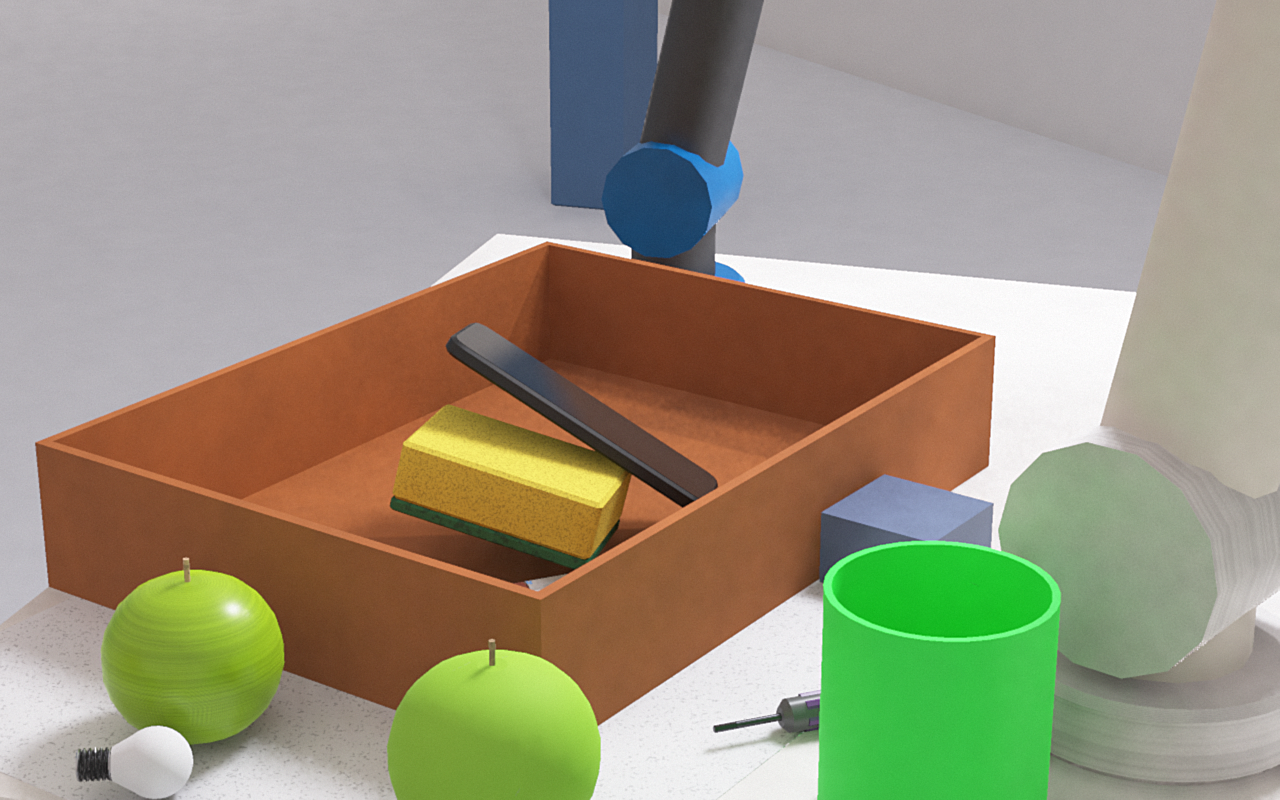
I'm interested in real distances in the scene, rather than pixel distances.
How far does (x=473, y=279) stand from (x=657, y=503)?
8.16 inches

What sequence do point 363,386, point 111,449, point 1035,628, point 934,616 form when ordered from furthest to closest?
point 363,386 > point 111,449 > point 934,616 > point 1035,628

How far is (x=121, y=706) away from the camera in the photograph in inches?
39.34

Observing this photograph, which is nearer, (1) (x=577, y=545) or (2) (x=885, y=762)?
(2) (x=885, y=762)

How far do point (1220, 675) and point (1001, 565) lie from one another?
0.381ft

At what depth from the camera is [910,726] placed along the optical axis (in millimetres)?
903

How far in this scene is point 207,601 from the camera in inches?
39.19

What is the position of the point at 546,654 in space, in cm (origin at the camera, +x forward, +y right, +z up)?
(99.1, -3.8, -10.4)

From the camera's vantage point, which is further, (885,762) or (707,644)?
(707,644)

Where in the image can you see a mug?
(937, 687)

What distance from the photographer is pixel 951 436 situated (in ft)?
4.151

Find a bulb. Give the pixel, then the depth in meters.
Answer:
(140, 763), 0.962 meters

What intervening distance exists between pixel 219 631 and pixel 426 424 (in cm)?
20.8

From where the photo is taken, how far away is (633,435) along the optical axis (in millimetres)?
1202

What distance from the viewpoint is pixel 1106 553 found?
3.197 feet

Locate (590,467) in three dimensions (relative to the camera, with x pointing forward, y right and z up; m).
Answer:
(1.165, -0.024, -0.033)

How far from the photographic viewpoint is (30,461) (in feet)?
9.810

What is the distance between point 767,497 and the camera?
1117mm

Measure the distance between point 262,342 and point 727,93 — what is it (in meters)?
2.047
